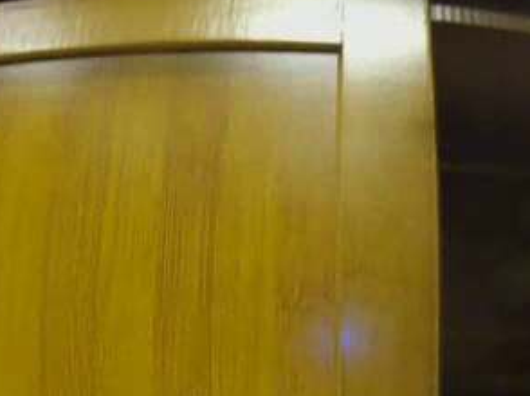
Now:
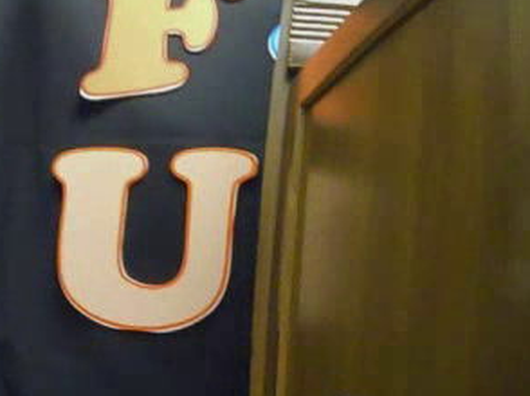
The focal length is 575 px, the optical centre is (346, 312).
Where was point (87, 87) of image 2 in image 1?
out of view
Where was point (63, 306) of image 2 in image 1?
out of view
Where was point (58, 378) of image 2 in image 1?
out of view
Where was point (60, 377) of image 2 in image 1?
out of view
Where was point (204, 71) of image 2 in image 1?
hidden
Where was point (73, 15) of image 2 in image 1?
out of view
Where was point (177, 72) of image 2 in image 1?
out of view
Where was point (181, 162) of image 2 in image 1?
out of view
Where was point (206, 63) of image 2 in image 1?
hidden
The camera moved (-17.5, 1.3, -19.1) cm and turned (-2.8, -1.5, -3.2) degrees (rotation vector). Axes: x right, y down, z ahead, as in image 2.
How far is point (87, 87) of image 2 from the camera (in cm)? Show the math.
In image 1: out of view, so can't triangulate
Depth ≈ 77.2 cm
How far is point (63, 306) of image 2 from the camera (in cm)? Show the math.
In image 1: out of view, so can't triangulate
Depth ≈ 78.8 cm
